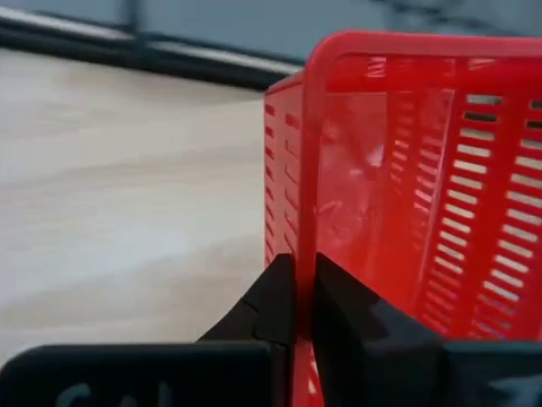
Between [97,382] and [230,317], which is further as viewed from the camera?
[230,317]

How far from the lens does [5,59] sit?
32.1 cm

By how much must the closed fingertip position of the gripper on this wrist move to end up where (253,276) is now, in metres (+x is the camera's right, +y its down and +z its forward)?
(-0.024, 0.045, 0.217)

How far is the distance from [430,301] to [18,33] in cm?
39.4

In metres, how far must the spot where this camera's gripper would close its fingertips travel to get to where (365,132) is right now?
0.092

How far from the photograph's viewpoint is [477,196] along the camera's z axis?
6.52 inches

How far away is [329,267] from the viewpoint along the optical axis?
0.310ft

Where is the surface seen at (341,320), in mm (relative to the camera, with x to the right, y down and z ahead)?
(13, 22, 67)

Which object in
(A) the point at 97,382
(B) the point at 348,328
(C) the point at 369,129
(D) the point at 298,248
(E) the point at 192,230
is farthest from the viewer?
(E) the point at 192,230

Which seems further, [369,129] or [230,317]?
[369,129]

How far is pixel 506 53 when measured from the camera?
0.093 meters

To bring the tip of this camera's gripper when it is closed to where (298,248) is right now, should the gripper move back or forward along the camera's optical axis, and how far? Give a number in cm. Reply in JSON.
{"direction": "back", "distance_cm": 2.2}

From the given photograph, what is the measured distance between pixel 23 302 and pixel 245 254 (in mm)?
175

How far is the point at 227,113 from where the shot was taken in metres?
0.380

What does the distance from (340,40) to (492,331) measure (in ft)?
0.497

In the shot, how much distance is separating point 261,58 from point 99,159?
210 millimetres

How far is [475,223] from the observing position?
0.167m

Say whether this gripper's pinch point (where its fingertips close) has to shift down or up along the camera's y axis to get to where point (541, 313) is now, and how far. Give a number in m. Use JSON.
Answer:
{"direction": "down", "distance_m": 0.024}

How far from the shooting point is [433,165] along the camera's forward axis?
0.178m

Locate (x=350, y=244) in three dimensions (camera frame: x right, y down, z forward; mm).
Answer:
(40, 21, 183)

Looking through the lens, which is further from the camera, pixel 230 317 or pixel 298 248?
pixel 298 248

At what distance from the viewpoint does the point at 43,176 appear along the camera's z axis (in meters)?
0.292

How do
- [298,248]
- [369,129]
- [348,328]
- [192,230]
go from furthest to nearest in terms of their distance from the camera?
[192,230] > [369,129] > [298,248] > [348,328]

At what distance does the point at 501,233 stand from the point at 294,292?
12.2cm

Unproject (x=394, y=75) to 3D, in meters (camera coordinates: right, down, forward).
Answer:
(0.049, -0.050, 0.145)

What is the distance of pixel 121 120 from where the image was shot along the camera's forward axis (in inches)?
13.36

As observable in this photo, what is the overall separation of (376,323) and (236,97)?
0.358 metres
